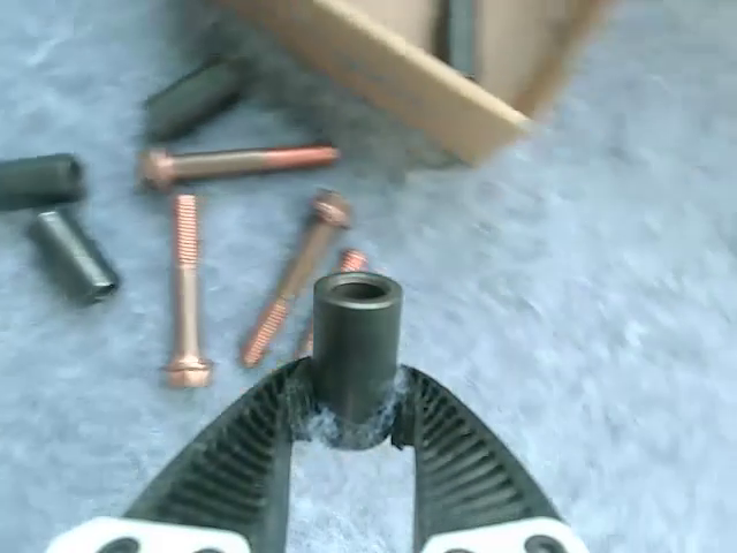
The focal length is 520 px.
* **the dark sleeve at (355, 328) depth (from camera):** 0.10m
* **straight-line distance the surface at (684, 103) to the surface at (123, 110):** 0.24m
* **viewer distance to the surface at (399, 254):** 0.22m
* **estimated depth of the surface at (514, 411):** 0.22m
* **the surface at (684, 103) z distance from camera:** 0.23m
